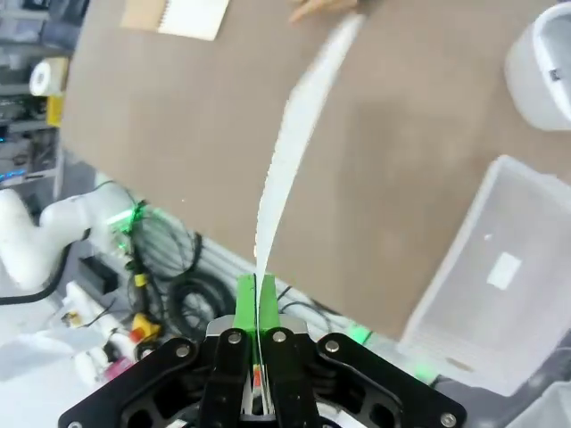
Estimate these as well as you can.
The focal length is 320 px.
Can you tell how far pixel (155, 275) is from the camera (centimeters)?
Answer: 84.6 cm.
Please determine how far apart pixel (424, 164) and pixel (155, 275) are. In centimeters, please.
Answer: 73.9 cm.
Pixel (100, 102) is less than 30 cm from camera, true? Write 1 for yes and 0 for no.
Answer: 0
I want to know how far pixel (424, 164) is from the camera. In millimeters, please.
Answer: 403 mm.
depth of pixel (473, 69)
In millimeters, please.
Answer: 341 mm.
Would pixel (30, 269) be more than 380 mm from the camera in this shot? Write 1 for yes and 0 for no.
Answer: 1
